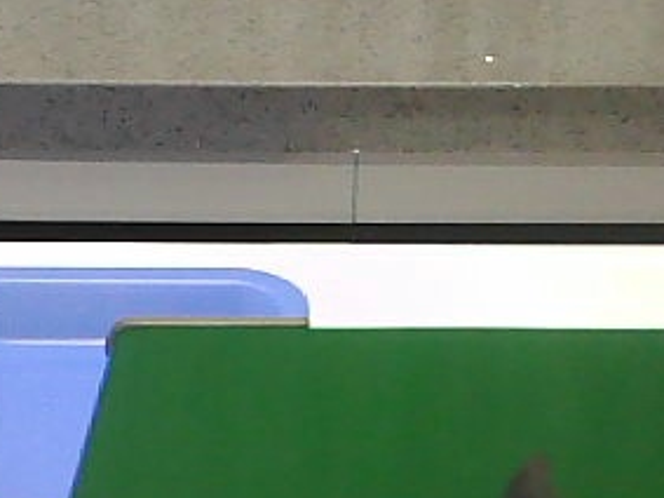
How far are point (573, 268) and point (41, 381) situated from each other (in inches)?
11.26

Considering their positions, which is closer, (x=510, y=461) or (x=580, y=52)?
(x=510, y=461)

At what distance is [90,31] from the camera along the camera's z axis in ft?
2.175

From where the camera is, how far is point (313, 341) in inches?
17.64

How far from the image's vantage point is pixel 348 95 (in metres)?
0.603

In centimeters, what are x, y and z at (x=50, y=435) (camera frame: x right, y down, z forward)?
(-12.4, 8.2, 49.9)

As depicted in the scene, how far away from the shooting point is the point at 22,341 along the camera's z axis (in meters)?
0.559

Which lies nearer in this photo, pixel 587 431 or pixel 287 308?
pixel 587 431

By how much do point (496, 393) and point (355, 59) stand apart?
263mm

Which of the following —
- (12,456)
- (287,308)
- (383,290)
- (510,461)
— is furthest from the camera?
(383,290)

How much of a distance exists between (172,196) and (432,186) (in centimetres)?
14.4

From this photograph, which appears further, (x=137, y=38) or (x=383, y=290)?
(x=137, y=38)

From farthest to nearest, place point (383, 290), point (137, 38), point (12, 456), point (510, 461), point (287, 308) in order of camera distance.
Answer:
1. point (137, 38)
2. point (383, 290)
3. point (287, 308)
4. point (12, 456)
5. point (510, 461)

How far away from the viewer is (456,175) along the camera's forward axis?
24.85 inches

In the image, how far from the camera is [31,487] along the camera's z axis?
0.470 m

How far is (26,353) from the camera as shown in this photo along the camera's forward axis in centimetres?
54.9

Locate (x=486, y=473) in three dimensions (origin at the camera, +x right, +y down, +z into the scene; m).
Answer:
(0.052, 0.075, 0.384)

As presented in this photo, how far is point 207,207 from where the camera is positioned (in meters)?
0.646

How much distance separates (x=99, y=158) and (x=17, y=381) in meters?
0.147

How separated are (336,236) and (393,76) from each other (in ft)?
0.328

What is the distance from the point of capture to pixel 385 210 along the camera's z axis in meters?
0.646

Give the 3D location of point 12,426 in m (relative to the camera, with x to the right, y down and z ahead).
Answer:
(-0.141, 0.078, 0.503)

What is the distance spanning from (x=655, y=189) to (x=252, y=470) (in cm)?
33.8
